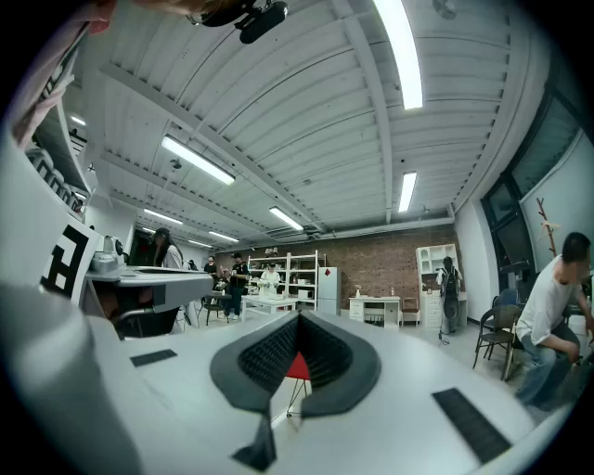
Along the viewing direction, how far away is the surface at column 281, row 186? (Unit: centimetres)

around 279.8 centimetres

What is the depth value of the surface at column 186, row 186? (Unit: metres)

around 2.707 metres

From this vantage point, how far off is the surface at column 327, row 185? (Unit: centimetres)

around 270.0 centimetres

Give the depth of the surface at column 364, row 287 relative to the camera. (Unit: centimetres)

around 367.6 centimetres

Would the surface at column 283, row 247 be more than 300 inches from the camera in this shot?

no

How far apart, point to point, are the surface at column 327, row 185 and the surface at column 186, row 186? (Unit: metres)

around 3.256 metres

